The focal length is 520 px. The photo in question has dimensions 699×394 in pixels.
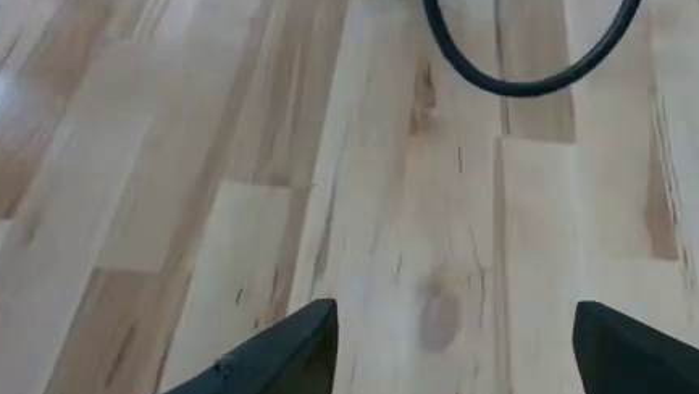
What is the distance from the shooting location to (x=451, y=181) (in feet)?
0.829

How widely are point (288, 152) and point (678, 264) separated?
194 mm

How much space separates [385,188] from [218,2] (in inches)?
6.37

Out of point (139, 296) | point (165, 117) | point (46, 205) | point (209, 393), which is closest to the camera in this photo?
point (209, 393)

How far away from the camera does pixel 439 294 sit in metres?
0.223

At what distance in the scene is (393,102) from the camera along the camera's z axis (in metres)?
0.281

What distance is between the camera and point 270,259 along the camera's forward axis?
23.7 cm

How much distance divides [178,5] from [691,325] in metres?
0.321

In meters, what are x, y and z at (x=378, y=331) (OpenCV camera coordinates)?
(0.012, 0.056, 0.216)

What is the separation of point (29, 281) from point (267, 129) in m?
0.123

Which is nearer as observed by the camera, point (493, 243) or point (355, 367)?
point (355, 367)

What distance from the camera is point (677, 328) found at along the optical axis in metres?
0.206

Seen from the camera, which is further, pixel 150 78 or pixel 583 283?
pixel 150 78

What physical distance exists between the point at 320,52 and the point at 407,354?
6.93 inches

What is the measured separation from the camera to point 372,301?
0.732ft

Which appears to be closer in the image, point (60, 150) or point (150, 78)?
point (60, 150)

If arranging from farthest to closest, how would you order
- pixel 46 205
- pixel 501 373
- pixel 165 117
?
pixel 165 117
pixel 46 205
pixel 501 373

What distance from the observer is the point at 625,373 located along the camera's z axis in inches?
3.12

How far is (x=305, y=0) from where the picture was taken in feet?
1.068

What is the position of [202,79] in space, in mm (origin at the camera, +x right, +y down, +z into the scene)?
(-77, -62, 296)

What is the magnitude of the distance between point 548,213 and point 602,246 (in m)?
0.029

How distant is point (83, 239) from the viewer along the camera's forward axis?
24.8 centimetres

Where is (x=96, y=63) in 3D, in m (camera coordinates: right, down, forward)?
(-0.135, -0.071, 0.306)
